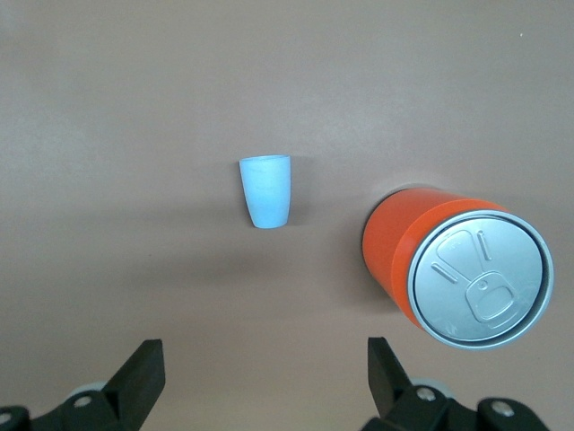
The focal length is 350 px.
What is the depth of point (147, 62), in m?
0.543
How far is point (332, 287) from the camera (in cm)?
60.0
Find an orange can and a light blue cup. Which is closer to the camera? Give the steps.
Orange can: at (463, 265), depth: about 38.5 cm
Light blue cup: at (265, 174), depth: about 49.8 cm
Comparison: 38.5 < 49.8
Answer: orange can
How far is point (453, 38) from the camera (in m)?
0.536
